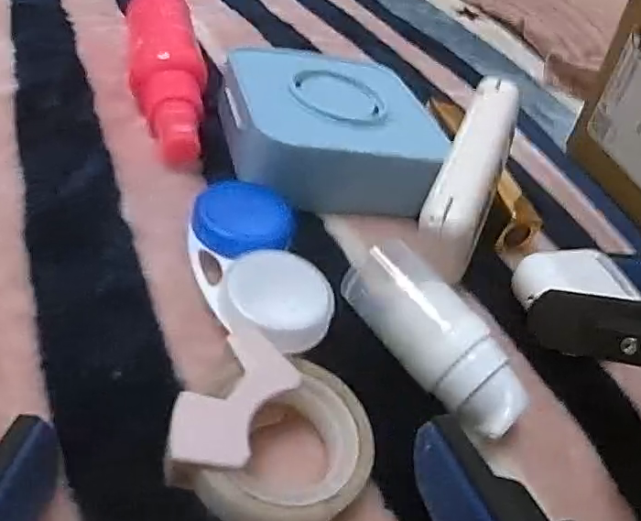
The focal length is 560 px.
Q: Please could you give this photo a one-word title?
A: Assortment
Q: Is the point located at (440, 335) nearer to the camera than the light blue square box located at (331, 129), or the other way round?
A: The point located at (440, 335).
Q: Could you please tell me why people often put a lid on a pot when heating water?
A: A lid keeps the heat in, so the water boils sooner.
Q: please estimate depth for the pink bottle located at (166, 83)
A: 201 millimetres.
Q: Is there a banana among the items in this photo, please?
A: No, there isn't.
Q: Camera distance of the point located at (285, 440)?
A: 129 millimetres.
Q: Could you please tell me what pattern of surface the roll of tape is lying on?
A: A striped fabric
